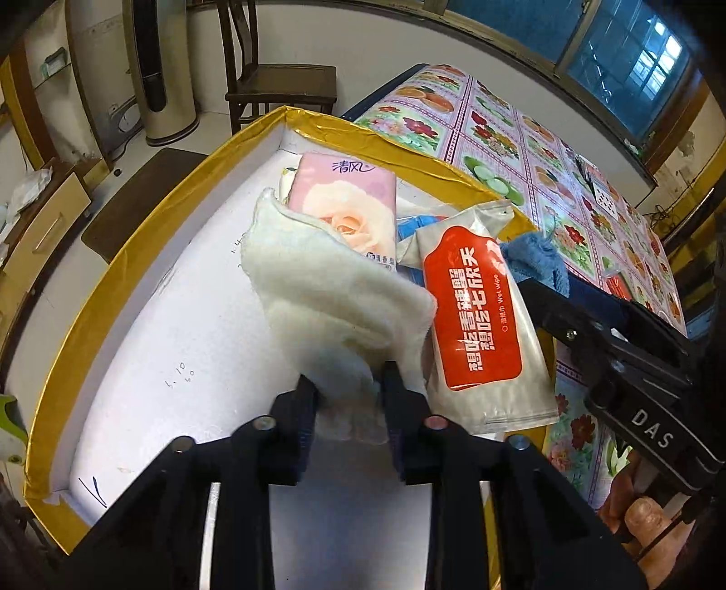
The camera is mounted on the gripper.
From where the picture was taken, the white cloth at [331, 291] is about 10.8 cm away.
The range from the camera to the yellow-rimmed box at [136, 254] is 11.1 cm.
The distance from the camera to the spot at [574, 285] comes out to 13.2 cm.
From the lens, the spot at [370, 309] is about 11.2 cm away.
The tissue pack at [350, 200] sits 12.8 cm from the camera.
